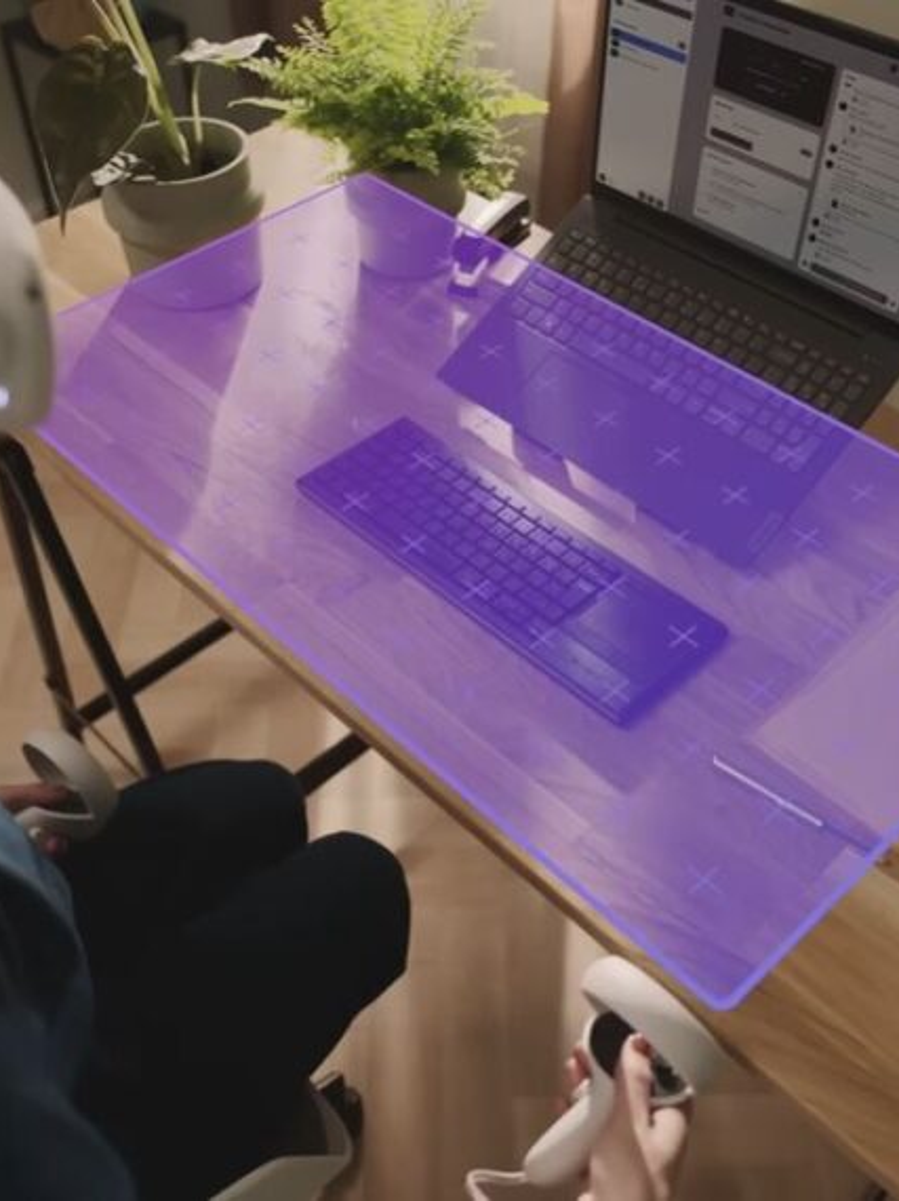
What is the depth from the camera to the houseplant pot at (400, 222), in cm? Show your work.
Edges: (355, 228), (457, 228)
Physical size across the line of sight ≈ 11.1 cm
Apparent size = 457 - 355 = 102 px
Focal length ≈ 1250 px
Distance from the camera = focal length × physical size / apparent size = 1250 × 11.1 / 102 = 136.0 cm
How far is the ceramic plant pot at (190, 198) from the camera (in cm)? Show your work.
Edges: (104, 216), (249, 151)
Physical size across the line of sight ≈ 16.7 cm
Apparent size = √((249 - 104)² + (216 - 151)²) = 159 px
Distance from the camera = focal length × physical size / apparent size = 1250 × 16.7 / 159 = 131.3 cm
